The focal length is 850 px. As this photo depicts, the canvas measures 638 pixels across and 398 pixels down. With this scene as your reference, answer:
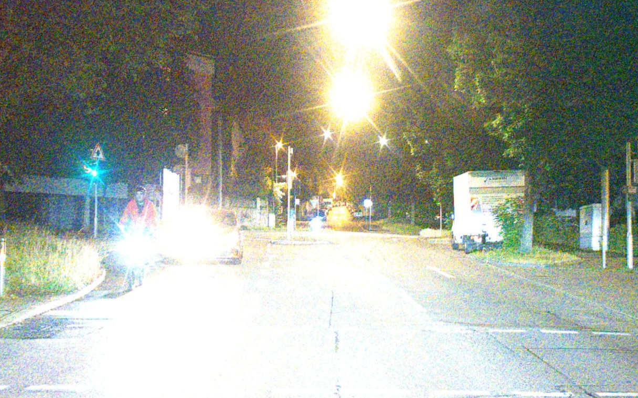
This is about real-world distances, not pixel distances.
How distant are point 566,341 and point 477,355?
1.62 meters

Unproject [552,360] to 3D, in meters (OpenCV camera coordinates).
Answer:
(2.47, 1.63, 8.84)

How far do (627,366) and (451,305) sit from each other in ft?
19.1

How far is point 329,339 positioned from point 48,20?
10565 millimetres

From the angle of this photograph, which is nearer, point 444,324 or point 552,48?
point 444,324

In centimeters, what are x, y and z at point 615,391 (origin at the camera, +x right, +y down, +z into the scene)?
(259, 161, 730)

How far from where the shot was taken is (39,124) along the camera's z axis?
43.7 meters

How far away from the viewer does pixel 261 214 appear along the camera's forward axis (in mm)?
73761

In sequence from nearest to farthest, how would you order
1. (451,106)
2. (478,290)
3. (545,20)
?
1. (478,290)
2. (545,20)
3. (451,106)

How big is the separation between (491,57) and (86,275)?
56.7ft

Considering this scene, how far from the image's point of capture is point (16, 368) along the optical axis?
8.49m

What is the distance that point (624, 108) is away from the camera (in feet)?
86.0

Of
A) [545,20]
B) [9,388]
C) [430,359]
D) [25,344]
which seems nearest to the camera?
[9,388]

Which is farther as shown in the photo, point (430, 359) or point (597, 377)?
point (430, 359)

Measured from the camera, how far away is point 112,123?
166ft

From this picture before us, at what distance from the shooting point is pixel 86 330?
36.6 ft

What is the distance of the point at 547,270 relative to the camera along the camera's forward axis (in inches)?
910

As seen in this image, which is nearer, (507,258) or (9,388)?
(9,388)

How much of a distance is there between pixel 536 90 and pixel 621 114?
3314mm

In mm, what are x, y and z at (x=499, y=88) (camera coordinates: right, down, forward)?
(5788, -3395, 27057)

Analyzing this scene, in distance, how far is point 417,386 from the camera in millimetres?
7570

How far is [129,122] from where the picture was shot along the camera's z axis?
48386 mm

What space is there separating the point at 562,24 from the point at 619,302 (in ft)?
39.8
